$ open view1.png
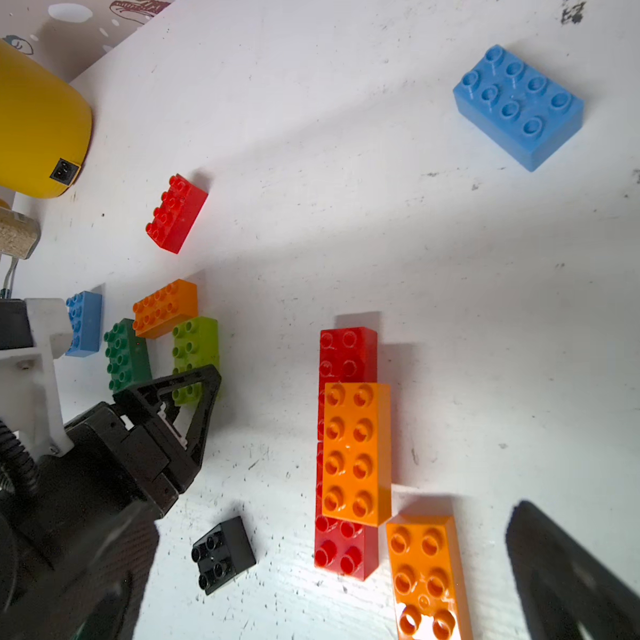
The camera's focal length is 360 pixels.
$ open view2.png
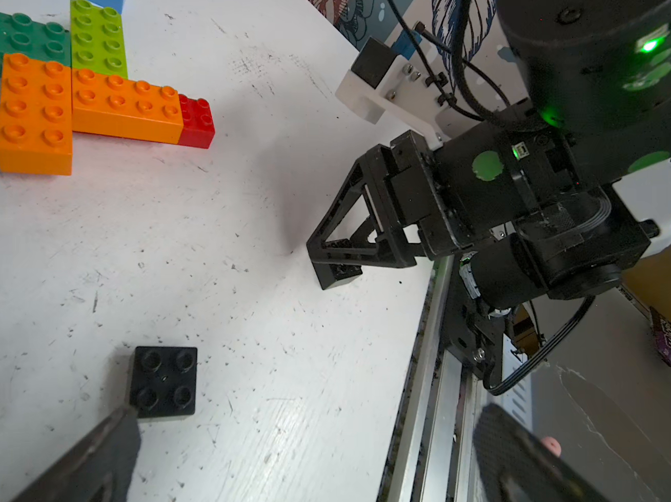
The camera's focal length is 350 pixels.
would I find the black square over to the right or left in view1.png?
Left.
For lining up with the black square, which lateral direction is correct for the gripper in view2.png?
Left.
